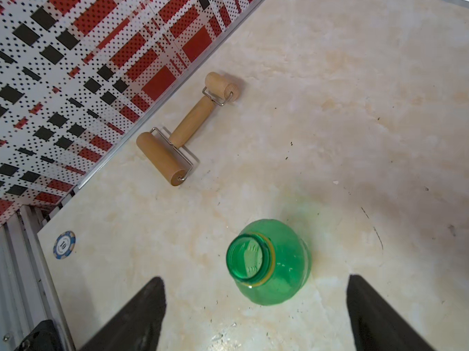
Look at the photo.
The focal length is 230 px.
Question: The wooden double roller, left of the hand or right of it?
Answer: left

Question: How far ahead, along the approach direction, is the wooden double roller from the gripper fingers?
Answer: 311 millimeters

Question: Is the fingertip distance to the green bottle shorter than 30 millimeters? Return a boolean.
Answer: false

Question: wrist cam: the wooden double roller above or below the jaws' center line, how far
Answer: up: 21 millimeters

